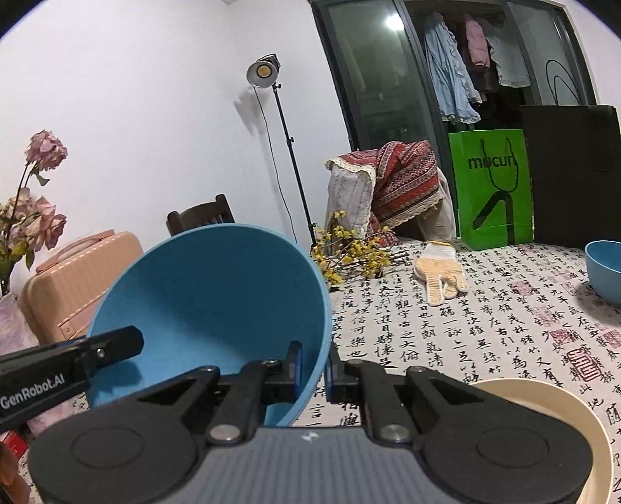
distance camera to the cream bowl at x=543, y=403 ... 17.8 cm
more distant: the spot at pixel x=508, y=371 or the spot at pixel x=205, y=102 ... the spot at pixel x=205, y=102
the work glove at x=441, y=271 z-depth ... 50.7 cm
